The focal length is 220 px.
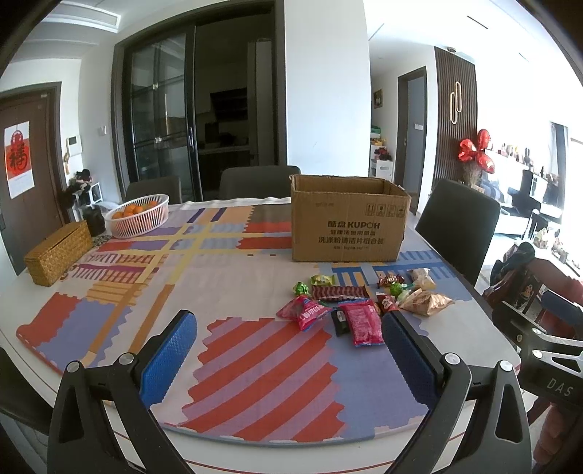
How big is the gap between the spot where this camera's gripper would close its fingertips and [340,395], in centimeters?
16.7

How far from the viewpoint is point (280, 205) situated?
78.6 centimetres

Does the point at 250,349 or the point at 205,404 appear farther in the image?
the point at 250,349

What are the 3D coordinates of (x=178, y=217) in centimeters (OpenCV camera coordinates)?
(-38.9, -10.8, 72.1)

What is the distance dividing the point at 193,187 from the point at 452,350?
191.0 cm

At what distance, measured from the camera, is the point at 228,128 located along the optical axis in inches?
110.36

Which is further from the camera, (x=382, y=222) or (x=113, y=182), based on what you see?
(x=113, y=182)

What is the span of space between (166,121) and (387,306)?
197.4cm

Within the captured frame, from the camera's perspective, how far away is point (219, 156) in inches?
123.55

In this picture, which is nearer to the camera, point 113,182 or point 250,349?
point 250,349

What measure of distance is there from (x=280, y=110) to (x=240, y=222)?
108.5cm

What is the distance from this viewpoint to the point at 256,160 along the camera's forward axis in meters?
1.73

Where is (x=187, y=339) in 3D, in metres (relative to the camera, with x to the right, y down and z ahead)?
(-0.049, 0.044, 0.094)

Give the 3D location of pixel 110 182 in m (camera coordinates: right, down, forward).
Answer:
(-1.678, -0.614, 1.556)

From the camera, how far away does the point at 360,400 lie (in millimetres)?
201

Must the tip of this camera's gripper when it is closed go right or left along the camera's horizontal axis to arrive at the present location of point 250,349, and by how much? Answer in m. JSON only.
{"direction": "left", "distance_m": 0.050}

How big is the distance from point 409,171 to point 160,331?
389.3cm

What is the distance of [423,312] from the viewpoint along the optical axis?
295mm

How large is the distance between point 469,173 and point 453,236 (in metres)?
2.14

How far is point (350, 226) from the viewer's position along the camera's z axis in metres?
0.41

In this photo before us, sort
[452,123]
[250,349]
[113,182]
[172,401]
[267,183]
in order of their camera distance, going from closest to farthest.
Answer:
1. [172,401]
2. [250,349]
3. [267,183]
4. [113,182]
5. [452,123]

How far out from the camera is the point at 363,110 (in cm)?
129.2

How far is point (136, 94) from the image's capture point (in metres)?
1.27

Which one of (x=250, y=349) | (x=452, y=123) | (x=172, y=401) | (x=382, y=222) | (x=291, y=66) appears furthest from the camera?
(x=452, y=123)

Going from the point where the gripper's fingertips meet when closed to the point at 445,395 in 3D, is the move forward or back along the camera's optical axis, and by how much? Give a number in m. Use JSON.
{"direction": "back", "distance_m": 0.087}

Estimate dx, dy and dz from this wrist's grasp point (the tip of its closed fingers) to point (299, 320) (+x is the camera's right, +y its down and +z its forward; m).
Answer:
(0.015, 0.063, 0.161)

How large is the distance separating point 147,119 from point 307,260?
194.9cm
